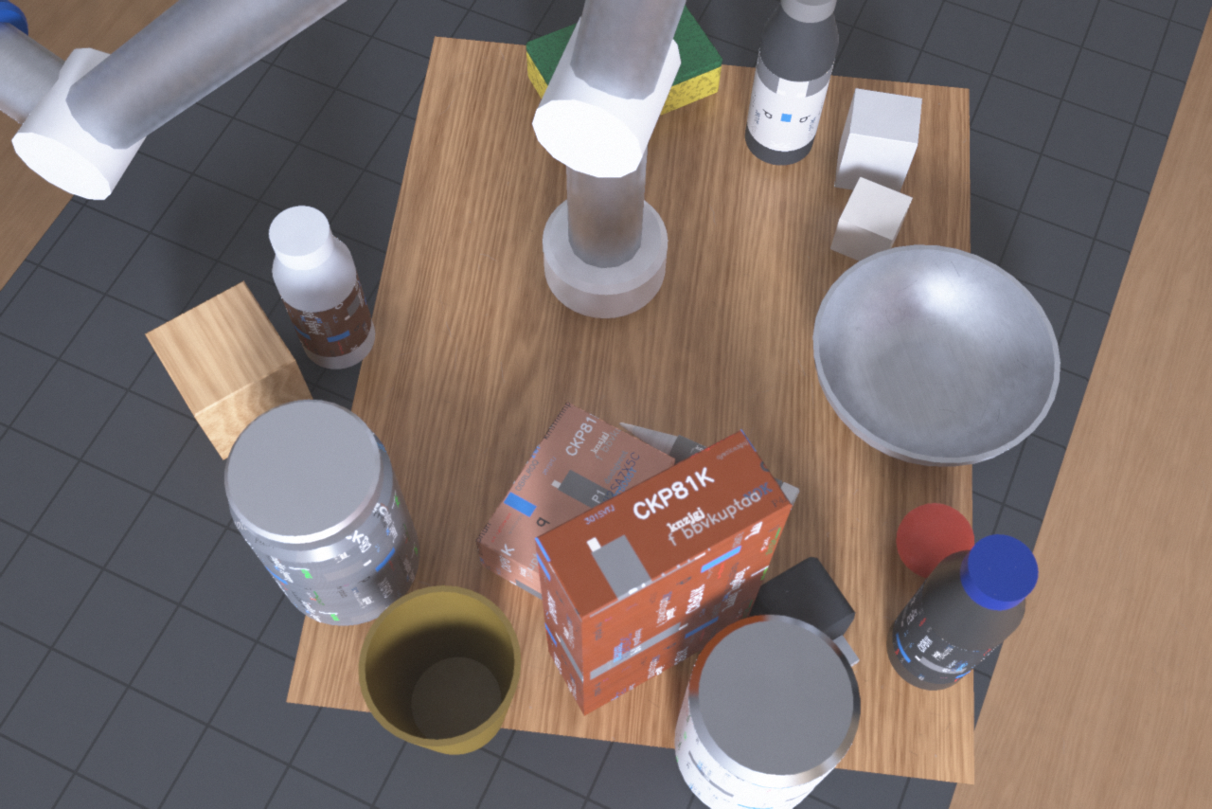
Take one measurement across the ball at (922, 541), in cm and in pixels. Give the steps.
Actual span ≈ 3.8 cm
Endpoints: (900, 556), (963, 515)
Span in pixels = √((963 − 900)² + (556 − 515)²) = 75 px
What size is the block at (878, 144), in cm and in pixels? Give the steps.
Actual span ≈ 5.2 cm
Endpoints: (873, 181), (886, 93)
Span in pixels = √((886 − 873)² + (181 − 93)²) = 89 px
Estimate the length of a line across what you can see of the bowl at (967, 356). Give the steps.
Actual span ≈ 13.1 cm
Endpoints: (814, 356), (1059, 356)
Span in pixels = 1059 − 814 = 245 px
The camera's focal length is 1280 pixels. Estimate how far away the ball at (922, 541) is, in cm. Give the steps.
Distance from the camera = focal length × actual span / span in pixels = 1280 × 3.8 / 75 = 64.9 cm
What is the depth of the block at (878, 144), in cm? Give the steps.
Distance from the camera = focal length × actual span / span in pixels = 1280 × 5.2 / 89 = 74.8 cm
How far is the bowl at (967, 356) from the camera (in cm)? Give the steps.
Distance from the camera = focal length × actual span / span in pixels = 1280 × 13.1 / 245 = 68.4 cm
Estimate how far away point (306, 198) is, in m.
0.784
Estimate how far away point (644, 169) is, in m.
0.661
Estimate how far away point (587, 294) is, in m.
0.723
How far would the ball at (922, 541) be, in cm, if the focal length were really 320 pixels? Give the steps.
Distance from the camera = focal length × actual span / span in pixels = 320 × 3.8 / 75 = 16.2 cm
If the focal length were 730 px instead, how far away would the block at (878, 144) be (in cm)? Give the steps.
Distance from the camera = focal length × actual span / span in pixels = 730 × 5.2 / 89 = 42.7 cm
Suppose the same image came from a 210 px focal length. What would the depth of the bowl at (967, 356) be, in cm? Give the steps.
Distance from the camera = focal length × actual span / span in pixels = 210 × 13.1 / 245 = 11.2 cm
